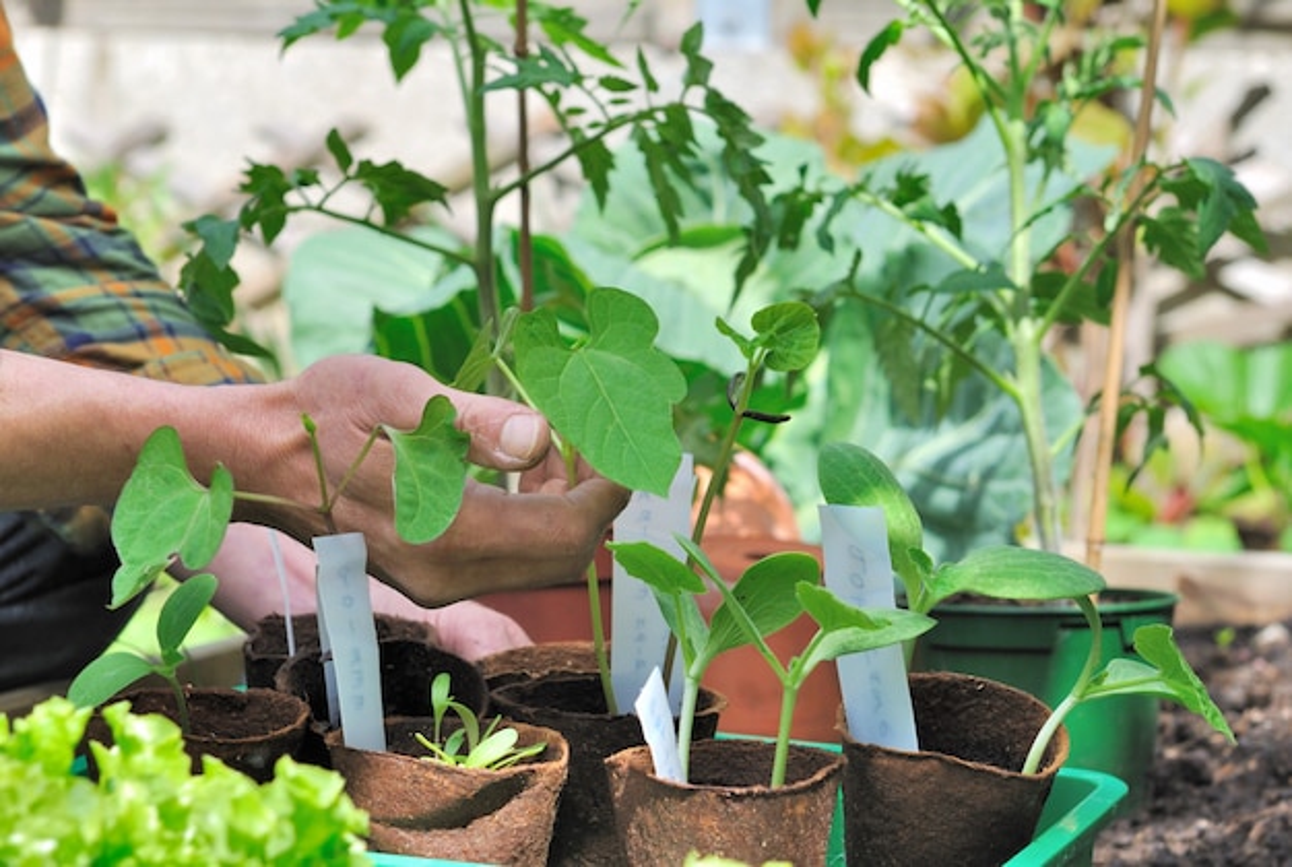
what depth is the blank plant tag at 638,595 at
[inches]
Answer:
approximately 31.6 inches
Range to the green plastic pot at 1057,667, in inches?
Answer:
approximately 42.8 inches
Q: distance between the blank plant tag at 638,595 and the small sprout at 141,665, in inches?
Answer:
approximately 6.9 inches
